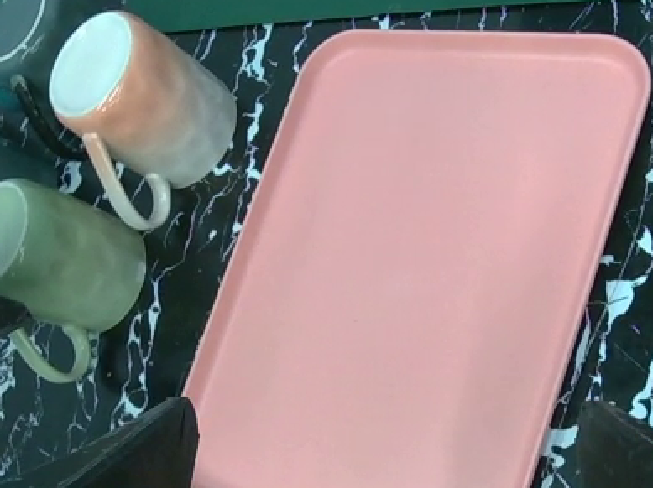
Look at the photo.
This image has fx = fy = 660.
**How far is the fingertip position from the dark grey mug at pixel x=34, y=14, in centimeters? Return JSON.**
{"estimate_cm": 45.0}

